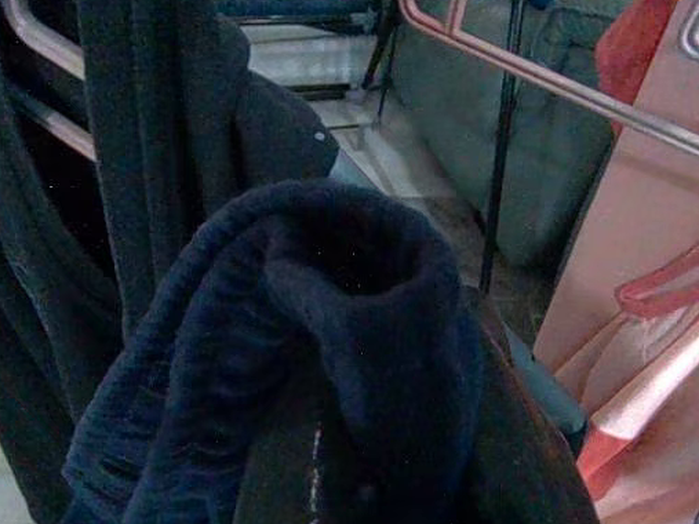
**Question:** Depth to the point at (594, 10), please.
**Answer:** Estimated at 28.2 inches.

**Question:** Range to the point at (400, 171)?
**Answer:** Close to 44.8 inches.

**Question:** For this image, determine the depth of the point at (626, 218).
**Answer:** It's about 18.6 inches away.

**Question:** Depth to the point at (142, 275), please.
**Answer:** The camera is 6.0 inches from the point at (142, 275).

**Question:** The point at (695, 353) and the point at (155, 221): which is further from the camera?
**Answer:** the point at (695, 353)

